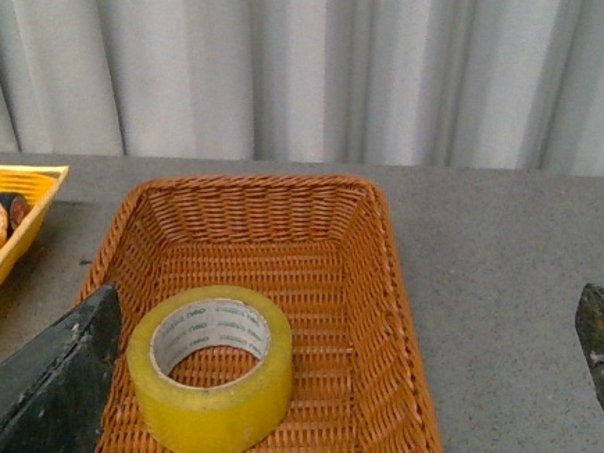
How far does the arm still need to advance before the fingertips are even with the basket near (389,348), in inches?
7.7 in
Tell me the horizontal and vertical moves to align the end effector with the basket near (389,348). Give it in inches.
Right by 2.3 in, then down by 9.0 in
